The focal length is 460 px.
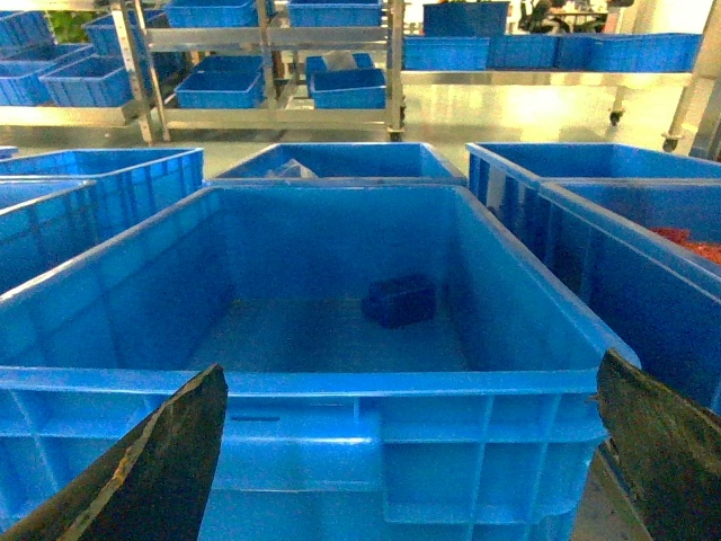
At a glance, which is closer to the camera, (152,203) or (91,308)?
(91,308)

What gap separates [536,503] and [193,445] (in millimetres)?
181

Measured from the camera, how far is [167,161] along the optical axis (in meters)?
0.835

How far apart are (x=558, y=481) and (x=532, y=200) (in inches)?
18.04

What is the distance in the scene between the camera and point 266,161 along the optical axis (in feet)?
2.813

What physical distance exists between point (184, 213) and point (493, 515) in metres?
0.400

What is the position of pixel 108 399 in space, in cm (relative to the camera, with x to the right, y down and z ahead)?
(-10.5, 4.8, 18.0)

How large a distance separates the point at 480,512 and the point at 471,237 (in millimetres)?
287

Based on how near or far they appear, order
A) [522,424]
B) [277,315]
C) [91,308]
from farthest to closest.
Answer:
[277,315], [91,308], [522,424]

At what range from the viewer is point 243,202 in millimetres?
565

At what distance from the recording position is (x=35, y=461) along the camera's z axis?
198 millimetres

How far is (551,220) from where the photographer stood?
1.744ft

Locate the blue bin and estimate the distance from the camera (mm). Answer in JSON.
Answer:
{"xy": [338, 389], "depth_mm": 169}

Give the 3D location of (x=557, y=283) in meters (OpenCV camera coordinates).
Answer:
(0.110, 0.002, 0.266)

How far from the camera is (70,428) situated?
184 millimetres

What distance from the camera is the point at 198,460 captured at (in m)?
0.083

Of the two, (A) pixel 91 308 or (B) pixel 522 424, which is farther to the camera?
(A) pixel 91 308

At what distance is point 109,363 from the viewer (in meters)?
0.330
